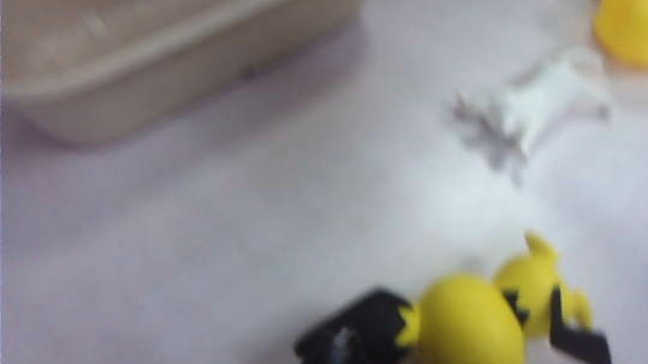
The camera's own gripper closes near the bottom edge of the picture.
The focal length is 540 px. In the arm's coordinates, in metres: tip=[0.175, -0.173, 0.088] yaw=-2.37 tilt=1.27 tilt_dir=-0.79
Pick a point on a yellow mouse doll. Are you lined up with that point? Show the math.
Yellow mouse doll: at (471, 330)
Where the gripper would land if lowered straight down: below the image
Offset right in the image ≈ 0.027 m
Offset up in the image ≈ 0.017 m
Image right, in the arm's axes = (cos(yaw), sin(yaw)) = (cos(-2.37), sin(-2.37)) = (-0.717, -0.697)
Image up, in the arm's axes = (-sin(yaw), cos(yaw)) = (0.697, -0.717)
Move = offset right × image right + offset up × image up = 0.027 × (-0.717, -0.697) + 0.017 × (0.697, -0.717) = (-0.008, -0.031) m
New position = tip + move = (0.175, -0.173) + (-0.008, -0.031) = (0.167, -0.204) m
Distance to move = √((-0.008)² + (-0.031)²) = 0.032 m
Lined up (within 0.02 m)? 0.032 ≥ 0.02, so no
